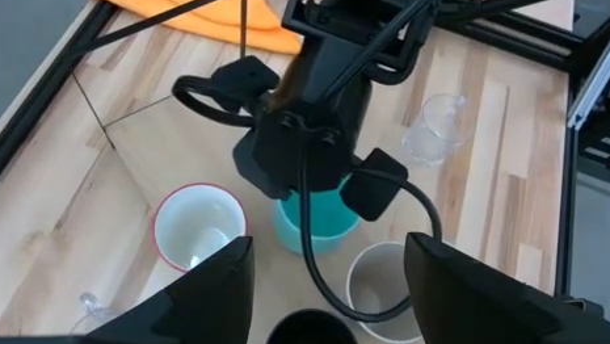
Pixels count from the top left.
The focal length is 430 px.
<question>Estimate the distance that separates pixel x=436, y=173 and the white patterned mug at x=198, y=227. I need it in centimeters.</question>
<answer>35 centimeters</answer>
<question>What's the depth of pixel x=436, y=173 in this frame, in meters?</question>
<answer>0.61 meters</answer>
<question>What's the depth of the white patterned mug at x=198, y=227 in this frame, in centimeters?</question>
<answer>45 centimeters</answer>
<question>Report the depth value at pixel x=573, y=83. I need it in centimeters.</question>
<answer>73 centimeters</answer>
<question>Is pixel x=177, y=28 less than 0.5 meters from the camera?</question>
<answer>no</answer>
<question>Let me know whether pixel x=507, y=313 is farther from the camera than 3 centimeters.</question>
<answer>yes</answer>
